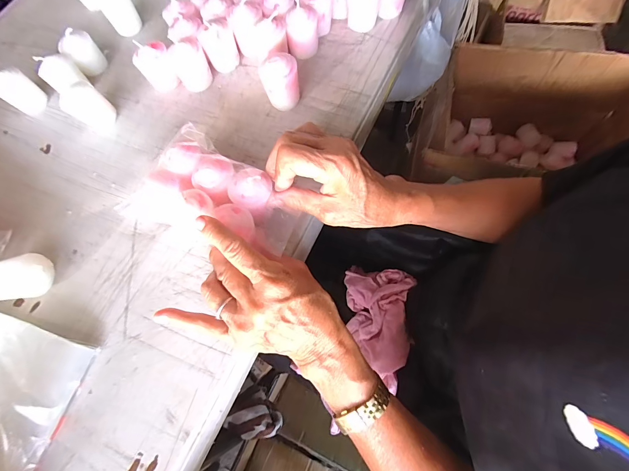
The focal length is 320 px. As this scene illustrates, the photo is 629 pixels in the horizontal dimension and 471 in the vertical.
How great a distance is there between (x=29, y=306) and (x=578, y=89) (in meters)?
0.92

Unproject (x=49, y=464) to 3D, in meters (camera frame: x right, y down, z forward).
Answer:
(-0.203, 0.175, 0.244)

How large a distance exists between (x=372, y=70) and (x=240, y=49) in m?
0.16

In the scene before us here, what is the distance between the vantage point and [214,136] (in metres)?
0.35

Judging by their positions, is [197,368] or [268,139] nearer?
[197,368]

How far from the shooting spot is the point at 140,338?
27.6 cm

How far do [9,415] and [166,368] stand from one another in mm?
116

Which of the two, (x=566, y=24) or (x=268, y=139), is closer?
(x=268, y=139)

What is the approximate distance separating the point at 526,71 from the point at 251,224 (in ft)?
2.13

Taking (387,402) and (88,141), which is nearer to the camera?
(387,402)

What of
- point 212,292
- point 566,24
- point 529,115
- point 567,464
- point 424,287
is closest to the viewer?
point 567,464

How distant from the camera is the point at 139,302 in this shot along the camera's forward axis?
0.944 feet

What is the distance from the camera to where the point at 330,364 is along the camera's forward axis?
0.25 metres

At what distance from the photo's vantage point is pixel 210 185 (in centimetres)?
27.7

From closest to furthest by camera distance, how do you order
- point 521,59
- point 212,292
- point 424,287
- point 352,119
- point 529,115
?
point 212,292, point 352,119, point 424,287, point 521,59, point 529,115

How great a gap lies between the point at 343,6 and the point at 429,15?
0.13 metres

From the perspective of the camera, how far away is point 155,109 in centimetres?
37.1

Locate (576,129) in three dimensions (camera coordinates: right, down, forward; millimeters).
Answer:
(578, -233, 705)

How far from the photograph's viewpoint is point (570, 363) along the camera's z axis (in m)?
0.14

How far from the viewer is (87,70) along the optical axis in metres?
0.39

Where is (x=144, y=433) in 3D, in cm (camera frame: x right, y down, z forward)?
(-13.2, 15.4, 24.8)

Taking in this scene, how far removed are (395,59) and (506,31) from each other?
36.87 inches

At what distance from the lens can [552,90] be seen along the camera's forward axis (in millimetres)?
638
